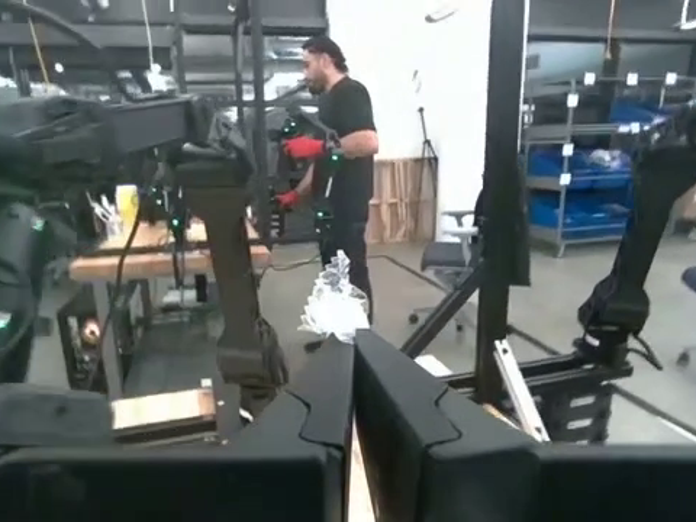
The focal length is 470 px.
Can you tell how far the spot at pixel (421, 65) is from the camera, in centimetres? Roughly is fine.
It's about 471 centimetres away.
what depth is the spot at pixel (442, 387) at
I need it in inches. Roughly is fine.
3 inches from the camera.
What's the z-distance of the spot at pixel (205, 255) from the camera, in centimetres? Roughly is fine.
179 centimetres or so.
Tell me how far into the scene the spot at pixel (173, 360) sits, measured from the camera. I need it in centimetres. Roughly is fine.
About 238 centimetres from the camera.
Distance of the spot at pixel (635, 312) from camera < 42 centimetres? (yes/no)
no
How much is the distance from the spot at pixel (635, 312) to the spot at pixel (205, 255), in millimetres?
It's about 1432 millimetres.
